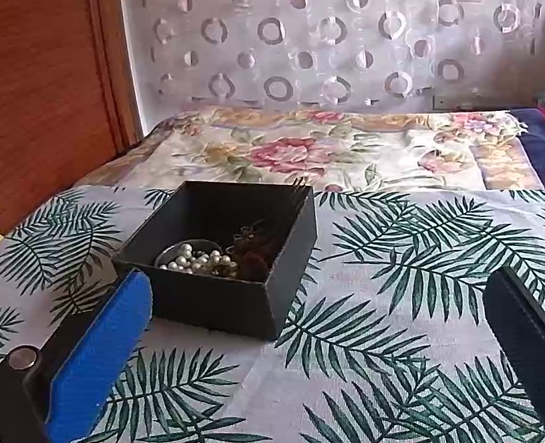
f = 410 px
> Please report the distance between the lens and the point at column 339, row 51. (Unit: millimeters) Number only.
1978
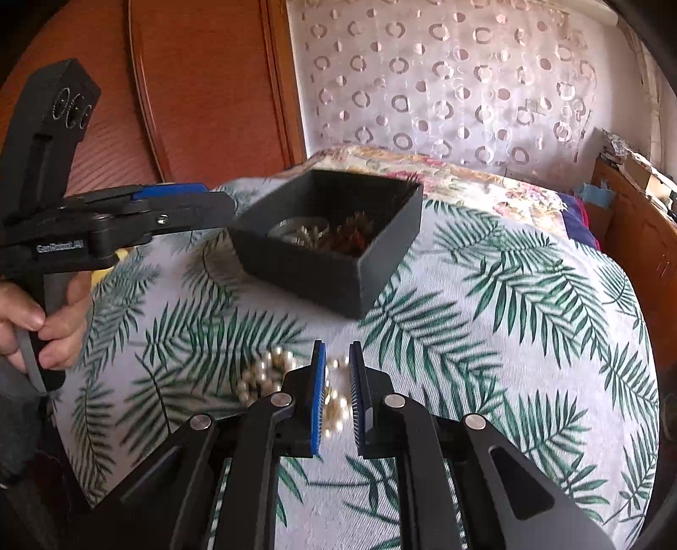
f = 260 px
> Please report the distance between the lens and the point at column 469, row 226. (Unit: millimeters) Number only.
257
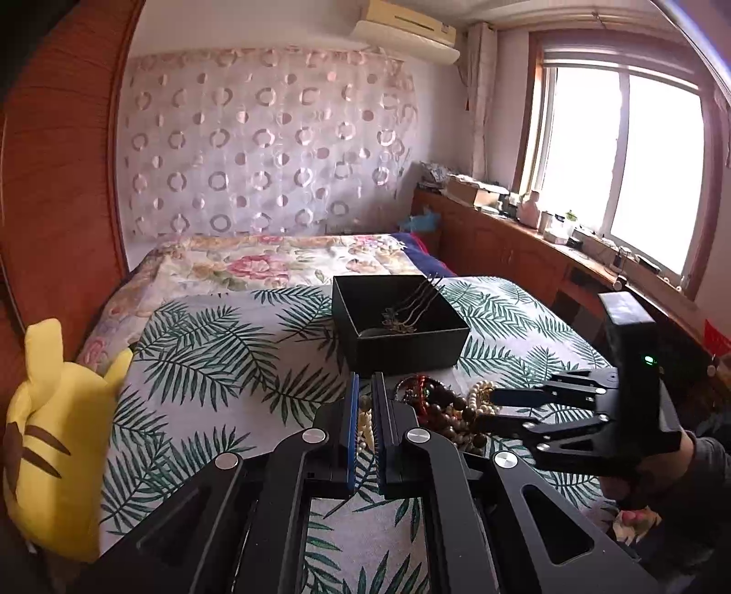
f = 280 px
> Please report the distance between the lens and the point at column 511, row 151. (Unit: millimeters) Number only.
1680
